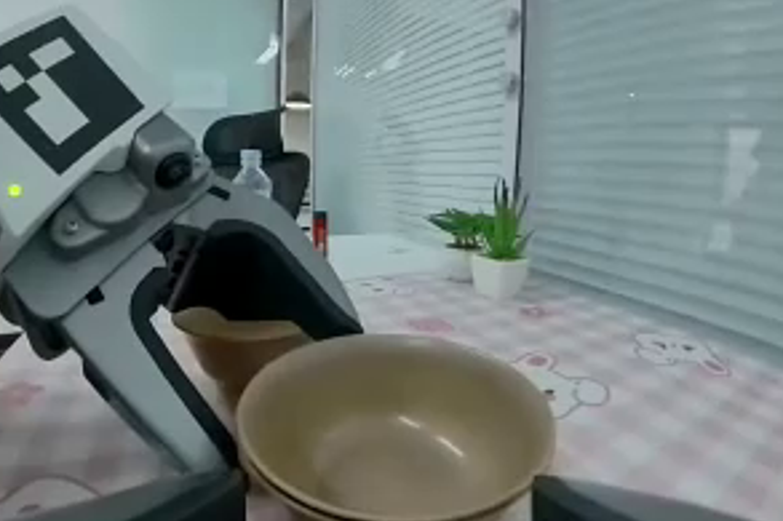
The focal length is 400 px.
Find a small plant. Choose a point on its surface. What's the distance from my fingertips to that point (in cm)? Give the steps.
Where the fingertips would meet: at (366, 477), depth ≈ 10.7 cm
Small plant: at (503, 233), depth ≈ 44.5 cm
Forward = object depth - fingertip depth = 44.5 - 10.7 = 33.8 cm
Right of the fingertips ≈ 13.4 cm
Down from the fingertips ≈ -11.5 cm
Straight-line distance = √(forward² + right² + down²) = √(33.8² + 13.4² + (-11.5)²) = 38.1 cm
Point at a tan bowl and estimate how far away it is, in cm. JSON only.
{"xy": [231, 348], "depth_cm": 21.6}
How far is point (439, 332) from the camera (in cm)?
36.0
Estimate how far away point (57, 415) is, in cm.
20.8
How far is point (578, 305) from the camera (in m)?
0.440
